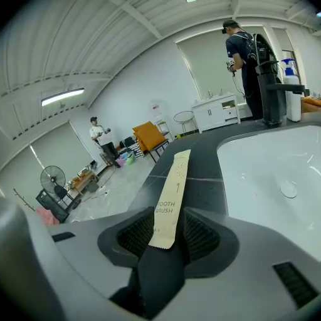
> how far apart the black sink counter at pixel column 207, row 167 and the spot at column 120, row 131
4.03 m.
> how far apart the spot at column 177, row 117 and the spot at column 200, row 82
1.15 m.
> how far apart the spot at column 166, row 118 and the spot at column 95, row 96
3.08 m.
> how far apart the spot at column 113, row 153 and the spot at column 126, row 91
2.14 m.
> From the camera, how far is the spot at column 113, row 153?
3.15 m.
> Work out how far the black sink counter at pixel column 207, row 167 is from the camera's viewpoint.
0.21 m.
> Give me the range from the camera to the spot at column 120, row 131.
3.63 m.
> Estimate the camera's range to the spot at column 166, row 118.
2.74 m.
